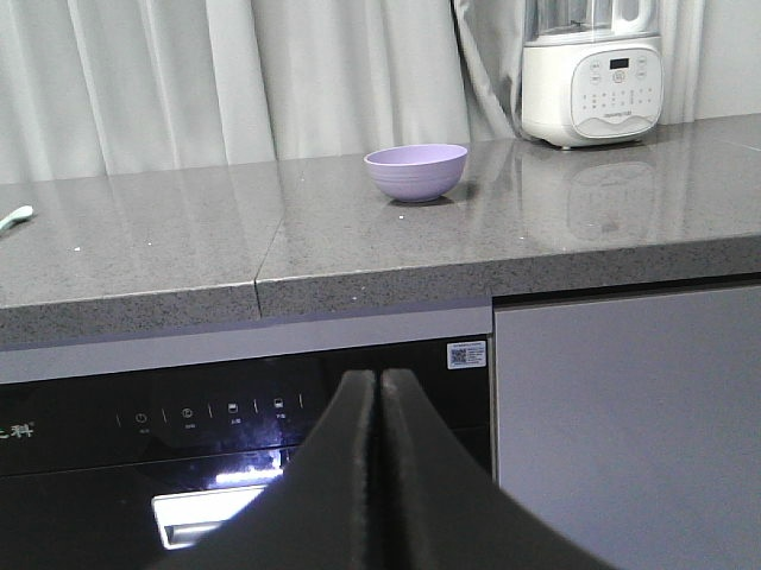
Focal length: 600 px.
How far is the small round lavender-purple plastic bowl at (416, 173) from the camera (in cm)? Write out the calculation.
Physical span ≈ 11.7 cm
Endpoints: (371, 176), (463, 171)
Span in the image = √((463 − 371)² + (176 − 171)²) = 92 px
Distance from the camera = focal length × physical span / span in the image = 600 × 11.7 / 92 = 76.3 cm
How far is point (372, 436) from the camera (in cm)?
9.8
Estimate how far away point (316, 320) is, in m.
0.590
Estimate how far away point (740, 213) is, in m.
0.625
